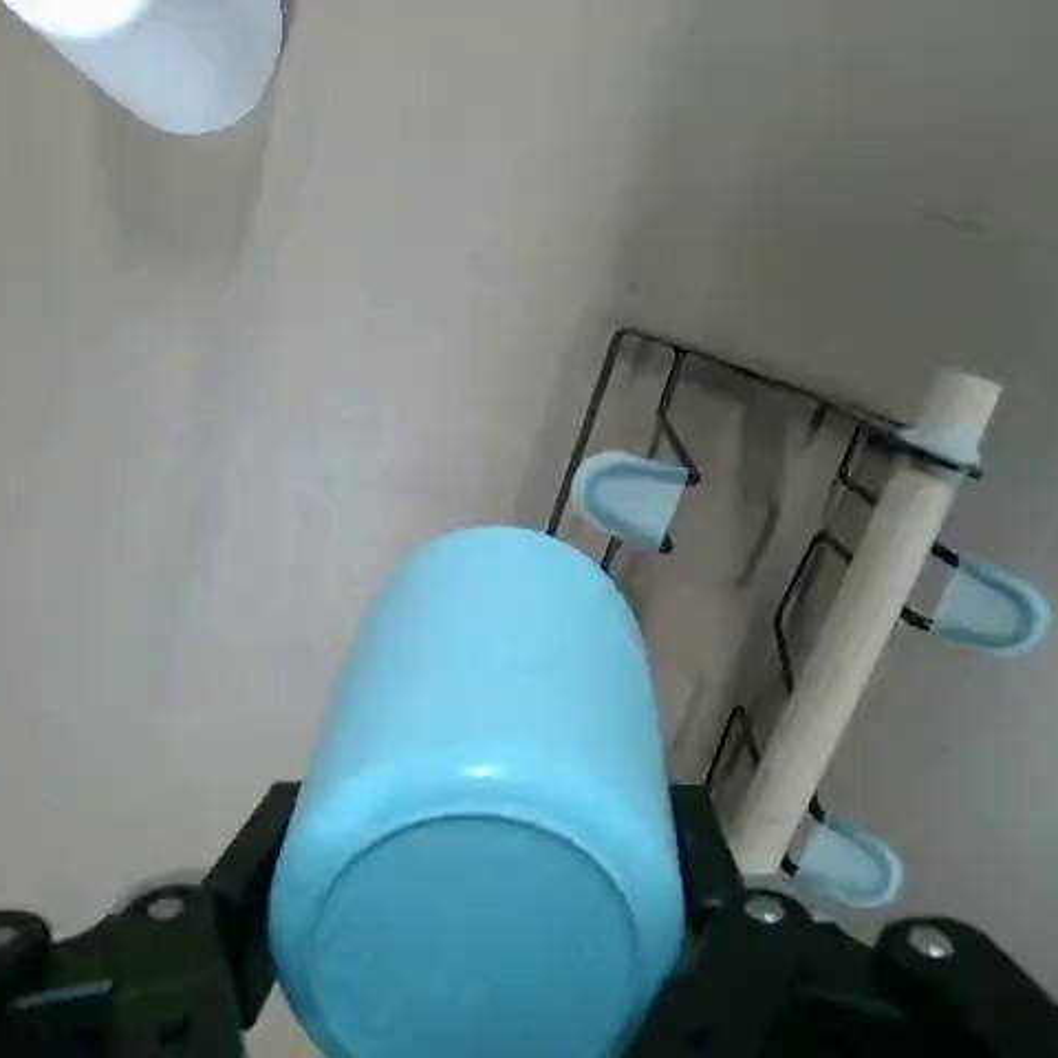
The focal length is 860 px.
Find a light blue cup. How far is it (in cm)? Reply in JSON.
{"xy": [479, 891], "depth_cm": 10.9}
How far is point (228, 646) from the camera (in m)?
0.38
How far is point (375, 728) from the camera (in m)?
0.12
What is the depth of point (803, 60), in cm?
32.0
